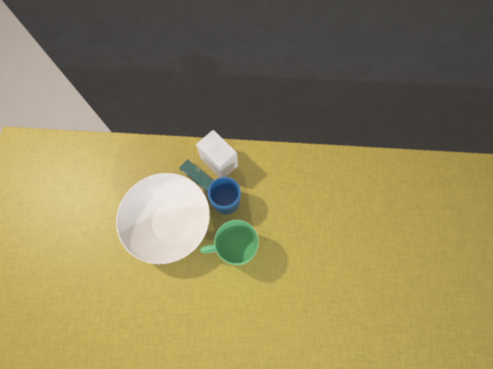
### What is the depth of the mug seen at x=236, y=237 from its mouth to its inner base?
Around 2.7 inches.

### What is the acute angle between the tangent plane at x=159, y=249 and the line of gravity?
Around 55°.

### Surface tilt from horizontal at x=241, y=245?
Around 0°.

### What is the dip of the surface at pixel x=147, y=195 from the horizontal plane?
Around 40°.

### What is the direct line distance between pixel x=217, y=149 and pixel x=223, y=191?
Around 4.2 inches.

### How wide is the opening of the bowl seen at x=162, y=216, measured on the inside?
Around 7.6 inches.

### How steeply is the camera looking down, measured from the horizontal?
Around 71°.

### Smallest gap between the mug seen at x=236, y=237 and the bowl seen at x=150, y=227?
Around 0.3 inches.

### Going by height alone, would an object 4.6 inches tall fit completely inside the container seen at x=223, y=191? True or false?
False.

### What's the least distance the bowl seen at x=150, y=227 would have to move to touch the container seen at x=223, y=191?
Around 0.2 inches.

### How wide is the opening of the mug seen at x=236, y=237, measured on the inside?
Around 3.4 inches.

